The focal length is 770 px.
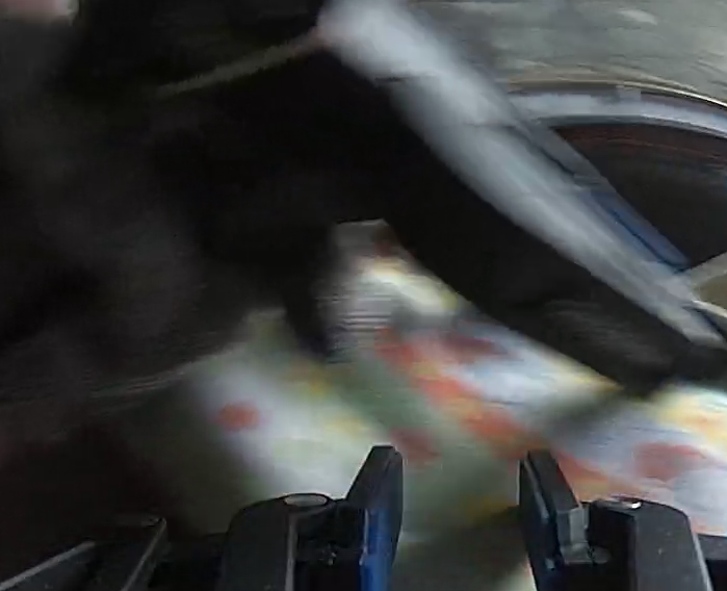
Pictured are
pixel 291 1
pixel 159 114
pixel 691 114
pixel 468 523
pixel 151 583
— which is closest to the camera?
pixel 151 583

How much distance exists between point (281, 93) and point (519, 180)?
4.1cm

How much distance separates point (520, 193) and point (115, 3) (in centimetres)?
7.0

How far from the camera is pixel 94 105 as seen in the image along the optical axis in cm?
12.9

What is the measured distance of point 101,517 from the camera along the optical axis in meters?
0.186

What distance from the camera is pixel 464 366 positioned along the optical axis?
20.1 centimetres

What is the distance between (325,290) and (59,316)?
57 mm

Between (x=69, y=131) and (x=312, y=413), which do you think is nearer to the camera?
(x=69, y=131)

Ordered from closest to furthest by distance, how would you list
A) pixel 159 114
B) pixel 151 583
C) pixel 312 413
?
pixel 151 583 → pixel 159 114 → pixel 312 413

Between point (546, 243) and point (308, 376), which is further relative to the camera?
point (308, 376)

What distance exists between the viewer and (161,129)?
133 millimetres

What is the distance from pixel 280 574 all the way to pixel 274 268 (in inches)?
3.48

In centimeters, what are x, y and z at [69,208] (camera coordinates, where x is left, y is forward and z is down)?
(5.5, 13.6, -1.6)

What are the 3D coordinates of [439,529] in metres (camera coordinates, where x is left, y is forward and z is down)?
(-0.016, 0.163, 0.051)

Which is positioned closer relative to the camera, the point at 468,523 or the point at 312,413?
the point at 468,523

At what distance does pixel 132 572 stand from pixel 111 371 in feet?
0.277

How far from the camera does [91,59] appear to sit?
4.49 inches

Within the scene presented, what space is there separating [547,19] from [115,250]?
36.5cm

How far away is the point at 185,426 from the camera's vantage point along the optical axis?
0.662 feet

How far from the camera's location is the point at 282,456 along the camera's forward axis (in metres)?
0.188

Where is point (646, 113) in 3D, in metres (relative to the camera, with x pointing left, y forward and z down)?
(-0.130, 0.333, -0.085)

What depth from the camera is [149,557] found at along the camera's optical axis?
0.082 metres

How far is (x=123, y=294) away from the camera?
0.145 metres
